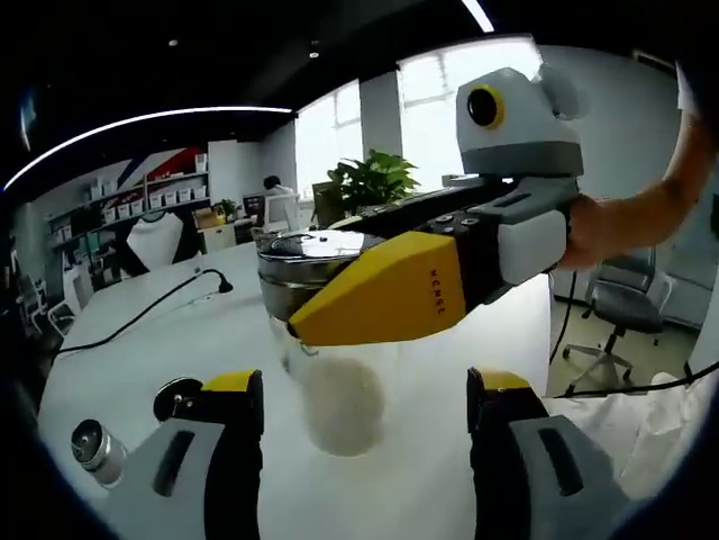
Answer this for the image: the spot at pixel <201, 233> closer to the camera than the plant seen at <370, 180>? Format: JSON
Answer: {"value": false}
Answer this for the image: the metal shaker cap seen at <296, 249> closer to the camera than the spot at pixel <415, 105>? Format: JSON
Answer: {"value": true}
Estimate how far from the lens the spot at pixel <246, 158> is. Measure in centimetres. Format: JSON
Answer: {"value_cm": 430.7}
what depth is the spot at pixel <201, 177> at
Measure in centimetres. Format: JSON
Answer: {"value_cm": 368.0}
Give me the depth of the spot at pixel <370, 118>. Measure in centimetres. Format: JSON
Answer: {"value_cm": 257.4}
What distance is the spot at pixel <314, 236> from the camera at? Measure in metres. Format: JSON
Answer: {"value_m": 0.093}
